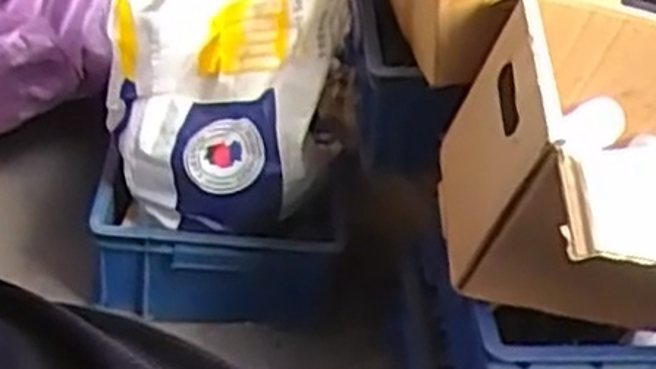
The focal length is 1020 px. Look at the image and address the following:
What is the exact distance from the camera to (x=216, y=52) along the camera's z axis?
1.079 m

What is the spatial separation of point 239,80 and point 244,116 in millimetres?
41

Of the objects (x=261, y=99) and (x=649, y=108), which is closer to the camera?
(x=649, y=108)

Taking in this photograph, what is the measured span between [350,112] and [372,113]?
5.03 inches

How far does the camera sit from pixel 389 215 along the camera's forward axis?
3.715ft

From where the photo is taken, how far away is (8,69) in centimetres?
119.8

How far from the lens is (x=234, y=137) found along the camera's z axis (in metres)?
1.106

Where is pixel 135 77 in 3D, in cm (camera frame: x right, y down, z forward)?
(-19.5, -10.9, 102.4)

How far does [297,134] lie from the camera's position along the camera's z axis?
3.655 feet

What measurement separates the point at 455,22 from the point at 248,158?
0.277 m

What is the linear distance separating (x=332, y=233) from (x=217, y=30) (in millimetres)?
269

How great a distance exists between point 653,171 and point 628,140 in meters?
0.065

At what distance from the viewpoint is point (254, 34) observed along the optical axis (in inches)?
43.40

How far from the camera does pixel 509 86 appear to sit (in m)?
0.883

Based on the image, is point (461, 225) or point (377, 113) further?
point (377, 113)

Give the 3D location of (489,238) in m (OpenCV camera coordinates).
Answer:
(0.135, 0.045, 0.856)

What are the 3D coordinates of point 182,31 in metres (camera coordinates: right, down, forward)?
(-0.159, -0.167, 1.103)

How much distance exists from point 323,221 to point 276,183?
7.9cm

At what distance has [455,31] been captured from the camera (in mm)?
980

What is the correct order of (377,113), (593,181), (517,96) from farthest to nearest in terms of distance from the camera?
(377,113) > (593,181) > (517,96)

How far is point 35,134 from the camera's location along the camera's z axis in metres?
1.406

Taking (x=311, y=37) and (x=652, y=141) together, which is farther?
(x=311, y=37)

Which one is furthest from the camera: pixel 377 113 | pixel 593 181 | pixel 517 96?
pixel 377 113
